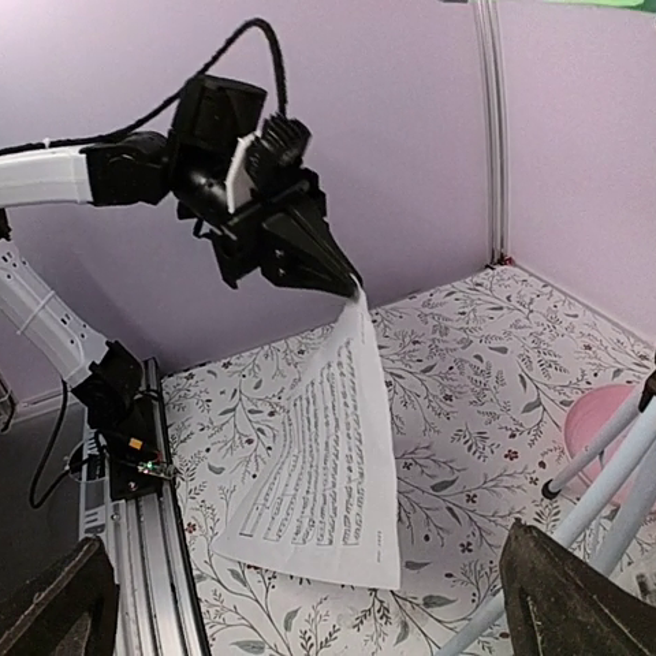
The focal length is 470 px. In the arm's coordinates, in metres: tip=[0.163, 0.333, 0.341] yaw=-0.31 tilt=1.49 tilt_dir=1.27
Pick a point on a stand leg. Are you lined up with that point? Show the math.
Stand leg: at (622, 417)
Going straight down, the gripper lands: below the image
Error right in the image ≈ 0.187 m
Error up in the image ≈ 0.129 m
Image right, in the arm's axes = (cos(yaw), sin(yaw)) = (cos(-0.31), sin(-0.31)) = (0.952, -0.305)
Image up, in the arm's axes = (-sin(yaw), cos(yaw)) = (0.305, 0.952)
Move = error right × image right + error up × image up = 0.187 × (0.952, -0.305) + 0.129 × (0.305, 0.952) = (0.217, 0.066) m
New position = tip + move = (0.163, 0.333) + (0.217, 0.066) = (0.380, 0.399) m
Length of the move = √(0.217² + 0.066²) = 0.227 m
Lined up (within 0.02 m)? 0.227 ≥ 0.02, so no
